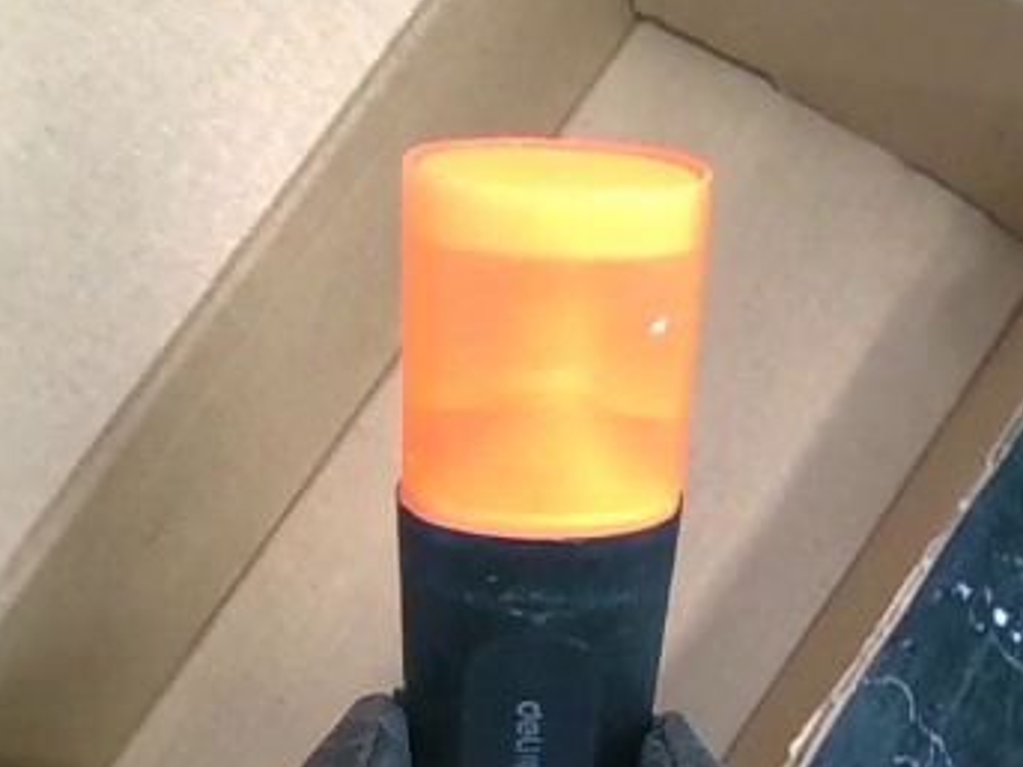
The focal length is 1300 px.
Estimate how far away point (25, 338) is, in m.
0.21
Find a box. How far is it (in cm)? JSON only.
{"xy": [696, 1], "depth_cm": 22.7}
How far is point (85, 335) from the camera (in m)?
0.21
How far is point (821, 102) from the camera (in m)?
0.24
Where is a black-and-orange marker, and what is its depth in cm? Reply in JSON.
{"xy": [556, 231], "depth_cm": 10.6}
